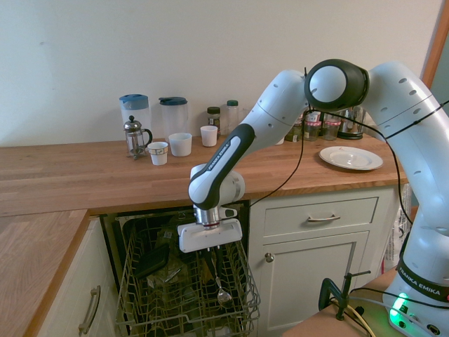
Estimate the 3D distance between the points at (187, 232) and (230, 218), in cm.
14.0
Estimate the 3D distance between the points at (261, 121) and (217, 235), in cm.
38.7
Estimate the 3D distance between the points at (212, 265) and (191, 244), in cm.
9.8
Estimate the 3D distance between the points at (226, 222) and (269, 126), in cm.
34.7
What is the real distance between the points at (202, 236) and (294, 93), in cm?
48.6
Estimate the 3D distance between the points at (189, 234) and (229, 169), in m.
0.26
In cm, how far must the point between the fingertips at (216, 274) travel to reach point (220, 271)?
1.9
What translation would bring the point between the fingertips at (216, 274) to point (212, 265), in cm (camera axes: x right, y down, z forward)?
-1.0, -3.5, -1.3
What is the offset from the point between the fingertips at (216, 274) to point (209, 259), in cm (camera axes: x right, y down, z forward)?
-2.1, -5.3, -1.5
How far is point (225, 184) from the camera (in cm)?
75.4
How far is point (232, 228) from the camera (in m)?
0.89
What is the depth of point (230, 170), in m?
0.70
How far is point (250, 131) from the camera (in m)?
0.67
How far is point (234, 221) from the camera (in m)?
0.89
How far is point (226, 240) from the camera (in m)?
0.88
